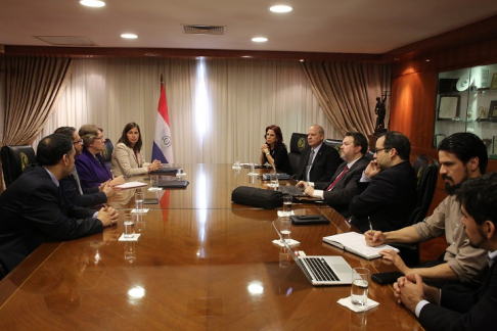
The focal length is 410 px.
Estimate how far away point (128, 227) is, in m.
2.143
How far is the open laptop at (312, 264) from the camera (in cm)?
167.3
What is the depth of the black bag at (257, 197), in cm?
284.6
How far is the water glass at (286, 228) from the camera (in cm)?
217.4
